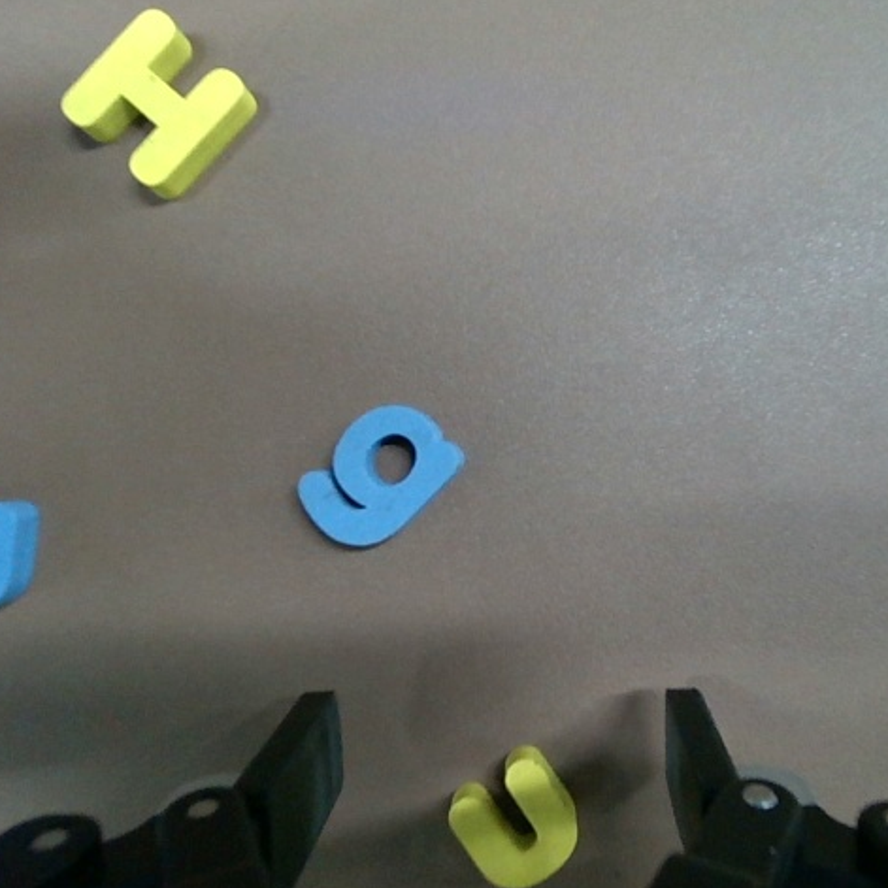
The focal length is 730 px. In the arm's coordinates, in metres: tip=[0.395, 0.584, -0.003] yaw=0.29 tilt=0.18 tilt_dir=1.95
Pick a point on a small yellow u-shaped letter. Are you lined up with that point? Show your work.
Small yellow u-shaped letter: pixel (551, 826)
Going straight down, the gripper lands at: (503, 713)
Offset right in the image ≈ 0.010 m
Offset up in the image ≈ -0.022 m
Image right, in the arm's axes = (cos(yaw), sin(yaw)) = (cos(0.29), sin(0.29)) = (0.958, 0.286)
Image up, in the arm's axes = (-sin(yaw), cos(yaw)) = (-0.286, 0.958)
Move = offset right × image right + offset up × image up = 0.010 × (0.958, 0.286) + (-0.022) × (-0.286, 0.958) = (0.016, -0.018) m
Goal = tip + move = (0.395, 0.584) + (0.016, -0.018) = (0.411, 0.566) m
Distance to move = √(0.016² + (-0.018)²) = 0.024 m
Lined up (within 0.02 m)? 0.024 ≥ 0.02, so no
